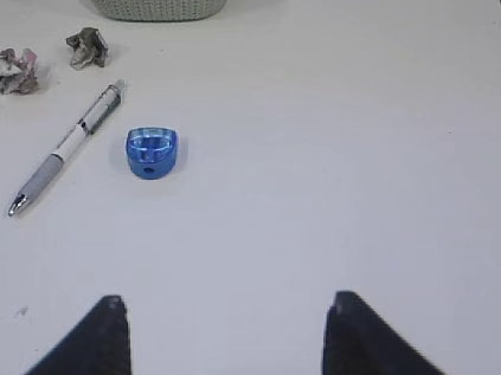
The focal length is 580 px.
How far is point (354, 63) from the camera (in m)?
0.504
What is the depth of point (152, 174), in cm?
42.0
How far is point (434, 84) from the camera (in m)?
0.486
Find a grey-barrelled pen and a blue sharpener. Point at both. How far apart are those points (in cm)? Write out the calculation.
Grey-barrelled pen: at (110, 98), depth ≈ 46.7 cm
Blue sharpener: at (152, 146), depth ≈ 42.5 cm
Offset across the image ≈ 5.7 cm
Depth offset = 46.7 - 42.5 = 4.2 cm
Total distance = √(offset across the image² + depth offset²) = √(5.7² + 4.2²) = 7.1 cm
